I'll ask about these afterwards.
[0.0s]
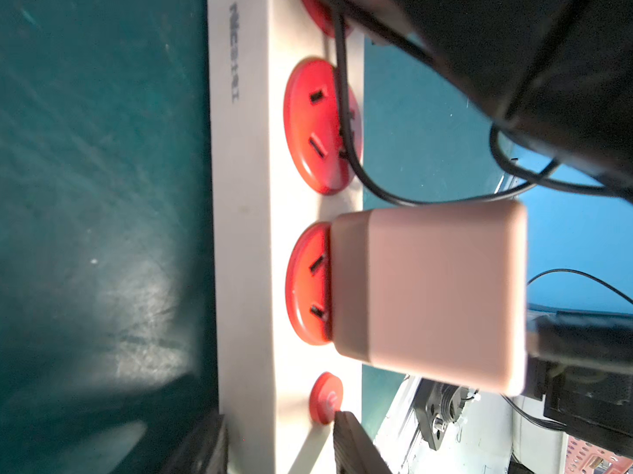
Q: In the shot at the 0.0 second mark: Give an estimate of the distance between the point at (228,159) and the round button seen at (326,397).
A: Somewhere around 7.5cm.
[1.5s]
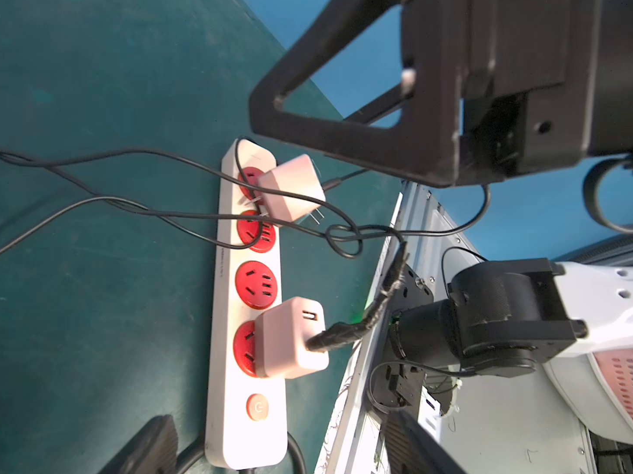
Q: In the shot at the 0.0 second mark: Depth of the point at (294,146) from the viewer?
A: The depth is 7.9cm.
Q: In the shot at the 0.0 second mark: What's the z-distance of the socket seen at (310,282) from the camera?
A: Maybe 8.4cm.
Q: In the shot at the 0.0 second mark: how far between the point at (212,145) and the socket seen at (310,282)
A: It's about 4.9cm.
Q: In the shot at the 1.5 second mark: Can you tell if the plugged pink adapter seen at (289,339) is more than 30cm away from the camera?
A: no
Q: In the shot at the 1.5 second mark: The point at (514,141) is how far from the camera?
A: Roughly 10.1cm.
